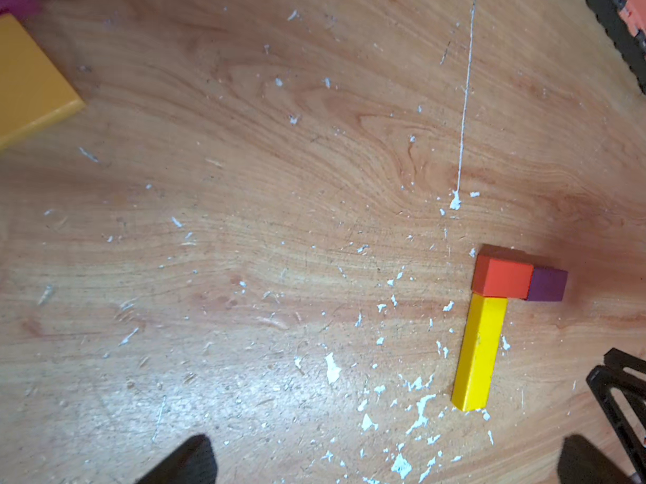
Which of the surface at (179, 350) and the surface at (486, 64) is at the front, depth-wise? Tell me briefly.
Closer: the surface at (179, 350)
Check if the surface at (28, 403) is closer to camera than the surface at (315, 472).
Yes
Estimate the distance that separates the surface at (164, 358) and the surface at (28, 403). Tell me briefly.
Around 4.8cm.
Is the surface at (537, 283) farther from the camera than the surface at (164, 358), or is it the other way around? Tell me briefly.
I'd go with the surface at (537, 283).
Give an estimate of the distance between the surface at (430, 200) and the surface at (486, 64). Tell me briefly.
That's roughly 10.3cm.
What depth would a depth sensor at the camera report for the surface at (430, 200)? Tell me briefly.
The surface at (430, 200) sits about 23.9cm away.
